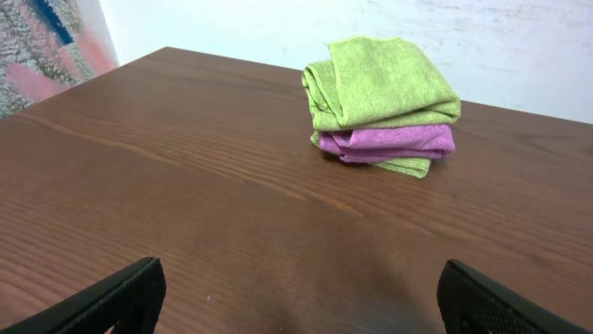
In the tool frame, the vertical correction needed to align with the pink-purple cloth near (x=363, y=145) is 4.8 cm down.
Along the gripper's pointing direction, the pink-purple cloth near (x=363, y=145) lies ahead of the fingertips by 23.0 cm.
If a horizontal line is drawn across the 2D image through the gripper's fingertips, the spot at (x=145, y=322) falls below it.
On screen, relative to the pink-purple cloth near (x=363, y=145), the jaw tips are lower.
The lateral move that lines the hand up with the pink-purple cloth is 7.0 cm to the right.
